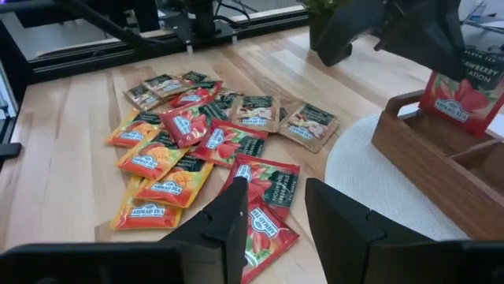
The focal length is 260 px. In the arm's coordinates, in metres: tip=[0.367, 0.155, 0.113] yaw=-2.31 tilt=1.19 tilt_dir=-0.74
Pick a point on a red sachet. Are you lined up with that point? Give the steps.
Red sachet: at (264, 228)
Going straight down, the gripper lands: below the image
Error right in the image ≈ -0.001 m
Error up in the image ≈ 0.050 m
Image right, in the arm's axes = (cos(yaw), sin(yaw)) = (cos(-2.31), sin(-2.31)) = (-0.674, -0.739)
Image up, in the arm's axes = (-sin(yaw), cos(yaw)) = (0.739, -0.674)
Move = error right × image right + error up × image up = -0.001 × (-0.674, -0.739) + 0.050 × (0.739, -0.674) = (0.038, -0.033) m
Target = tip + move = (0.367, 0.155) + (0.038, -0.033) = (0.405, 0.122) m
Length of the move = √(0.038² + (-0.033)²) = 0.050 m
Lined up (within 0.02 m)? 0.050 ≥ 0.02, so no
